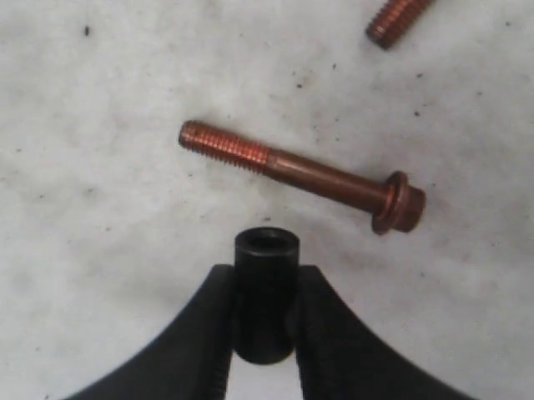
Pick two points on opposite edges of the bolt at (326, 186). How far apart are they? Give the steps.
Physical size: about 6.4 cm
Edge pixels: (211, 158), (422, 211)
Apparent size = sqrt((422 - 211)^2 + (211 - 158)^2) = 218 px
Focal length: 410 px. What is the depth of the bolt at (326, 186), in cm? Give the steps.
Distance = focal length * physical size / apparent size = 410 * 6.4 / 218 = 12.0 cm
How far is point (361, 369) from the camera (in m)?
0.068
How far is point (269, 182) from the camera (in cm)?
13.1
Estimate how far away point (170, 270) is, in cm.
14.1
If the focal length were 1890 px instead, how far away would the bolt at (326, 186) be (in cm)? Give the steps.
Distance = focal length * physical size / apparent size = 1890 * 6.4 / 218 = 55.5 cm
